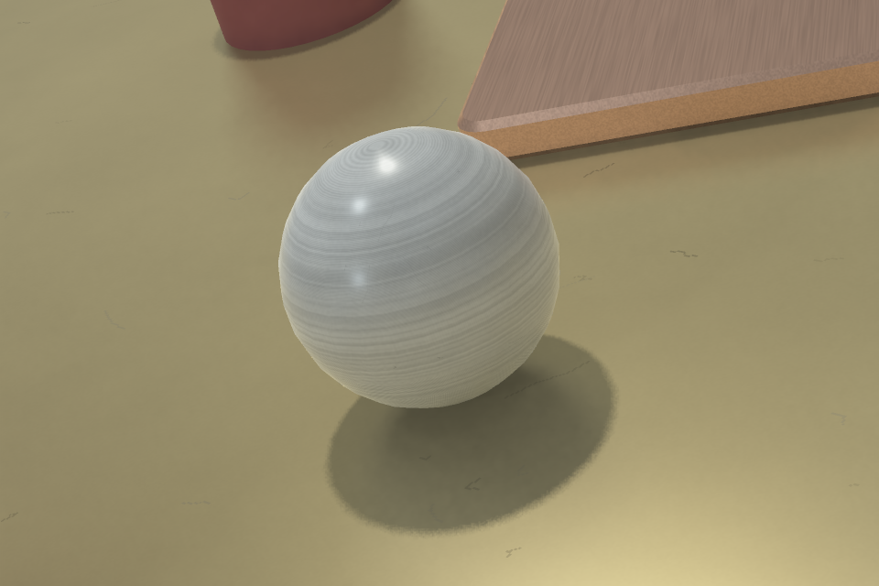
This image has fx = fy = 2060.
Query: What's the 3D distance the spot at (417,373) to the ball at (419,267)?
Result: 0.9 in
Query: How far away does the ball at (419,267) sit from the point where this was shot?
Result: 15.3 in
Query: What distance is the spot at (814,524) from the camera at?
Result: 14.0 in
